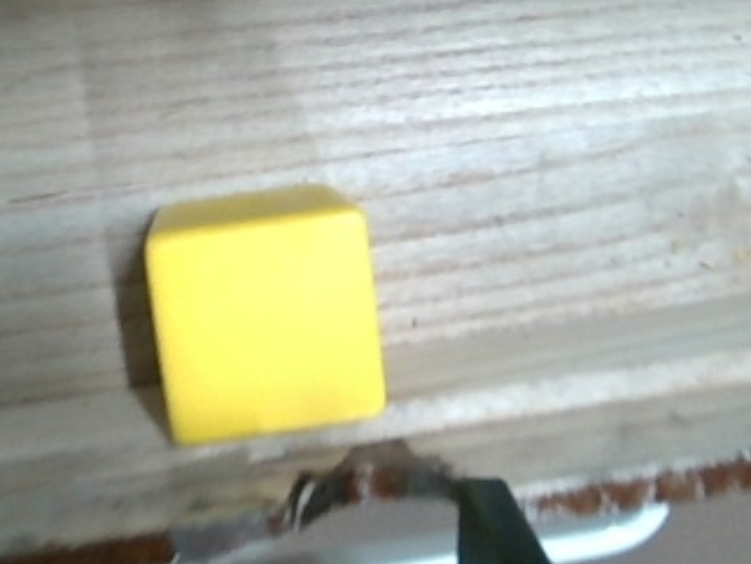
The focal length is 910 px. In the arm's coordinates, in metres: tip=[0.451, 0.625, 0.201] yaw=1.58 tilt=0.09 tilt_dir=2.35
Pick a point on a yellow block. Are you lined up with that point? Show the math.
Yellow block: at (260, 278)
Spot straight below the gripper: (200, 416)
Error right in the image ≈ 0.014 m
Error up in the image ≈ 0.033 m
Image right, in the arm's axes = (cos(yaw), sin(yaw)) = (cos(1.58), sin(1.58)) = (-0.009, 1.000)
Image up, in the arm's axes = (-sin(yaw), cos(yaw)) = (-1.000, -0.009)
Move = error right × image right + error up × image up = 0.014 × (-0.009, 1.000) + 0.033 × (-1.000, -0.009) = (-0.033, 0.014) m
Target = tip + move = (0.451, 0.625) + (-0.033, 0.014) = (0.418, 0.639) m
Distance to move = √((-0.033)² + 0.014²) = 0.036 m
Lined up (within 0.02 m)? 0.036 ≥ 0.02, so no
